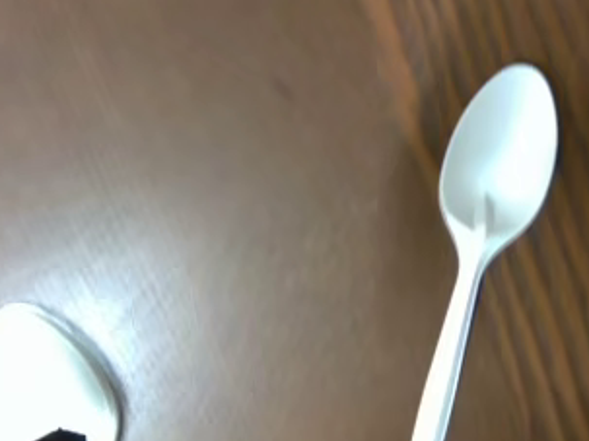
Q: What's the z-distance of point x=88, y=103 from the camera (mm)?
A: Maybe 222 millimetres.
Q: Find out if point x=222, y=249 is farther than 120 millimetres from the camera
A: yes
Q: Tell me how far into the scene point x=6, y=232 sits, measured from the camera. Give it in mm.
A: Its depth is about 227 millimetres.
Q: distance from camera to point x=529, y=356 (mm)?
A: Its depth is about 222 millimetres.
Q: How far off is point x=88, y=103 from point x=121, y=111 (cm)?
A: Somewhere around 1.1 centimetres.
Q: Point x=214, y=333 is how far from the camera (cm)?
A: Approximately 22.6 centimetres.
